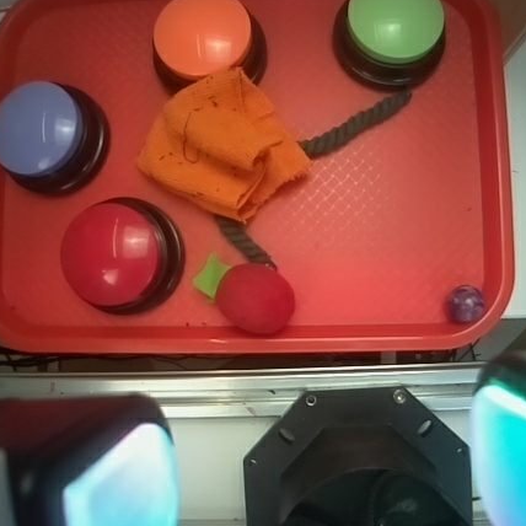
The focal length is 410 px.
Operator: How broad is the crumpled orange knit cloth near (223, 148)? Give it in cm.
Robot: 9.4 centimeters
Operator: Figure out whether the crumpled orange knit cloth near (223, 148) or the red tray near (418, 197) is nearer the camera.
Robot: the crumpled orange knit cloth
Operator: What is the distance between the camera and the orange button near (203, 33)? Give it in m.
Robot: 0.280 meters
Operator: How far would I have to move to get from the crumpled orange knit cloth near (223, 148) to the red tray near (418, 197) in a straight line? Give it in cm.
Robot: 14.6 centimeters
